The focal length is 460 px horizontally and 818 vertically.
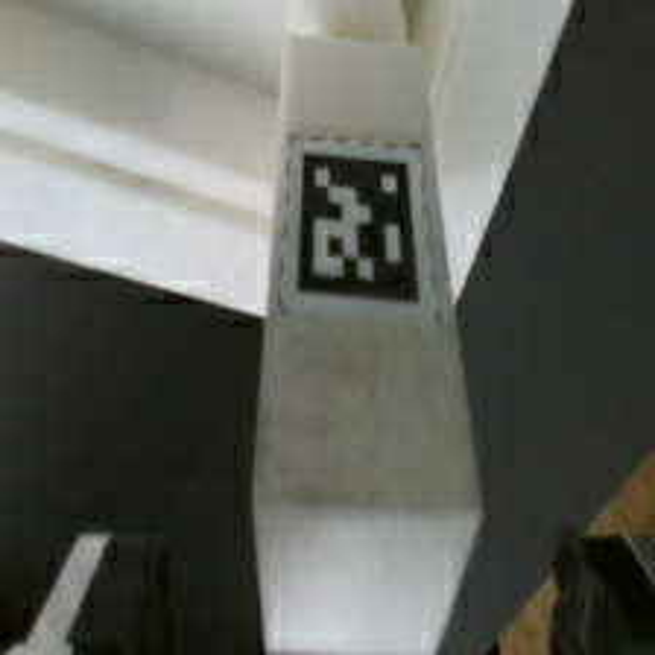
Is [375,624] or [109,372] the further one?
[109,372]

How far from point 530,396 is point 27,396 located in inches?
9.02

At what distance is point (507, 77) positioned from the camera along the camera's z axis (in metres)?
0.113

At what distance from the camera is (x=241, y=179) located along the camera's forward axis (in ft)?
0.410

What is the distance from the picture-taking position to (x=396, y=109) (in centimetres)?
9.3

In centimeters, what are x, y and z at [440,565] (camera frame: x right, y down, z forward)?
(1.5, 2.0, 6.6)

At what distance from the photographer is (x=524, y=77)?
11.3 cm

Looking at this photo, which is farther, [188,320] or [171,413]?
[171,413]

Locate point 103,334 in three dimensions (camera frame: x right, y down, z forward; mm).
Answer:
(-95, 3, 192)

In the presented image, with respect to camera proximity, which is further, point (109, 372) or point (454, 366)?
point (109, 372)

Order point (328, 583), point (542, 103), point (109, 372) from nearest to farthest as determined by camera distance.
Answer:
point (328, 583), point (542, 103), point (109, 372)

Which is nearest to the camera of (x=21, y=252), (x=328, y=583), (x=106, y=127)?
(x=328, y=583)

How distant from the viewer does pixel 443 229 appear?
82 mm

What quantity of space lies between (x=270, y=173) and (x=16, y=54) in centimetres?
6.7

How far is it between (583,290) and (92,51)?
7.10 inches

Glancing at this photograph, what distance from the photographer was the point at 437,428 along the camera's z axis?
6.6cm

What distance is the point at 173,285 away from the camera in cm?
14.0

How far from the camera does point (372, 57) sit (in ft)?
0.326

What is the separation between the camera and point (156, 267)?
0.137 meters

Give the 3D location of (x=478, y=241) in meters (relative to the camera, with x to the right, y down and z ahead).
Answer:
(0.043, -0.013, 0.136)

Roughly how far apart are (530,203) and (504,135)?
5.4cm

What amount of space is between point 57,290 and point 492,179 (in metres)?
0.162

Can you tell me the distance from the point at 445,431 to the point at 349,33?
6.4cm
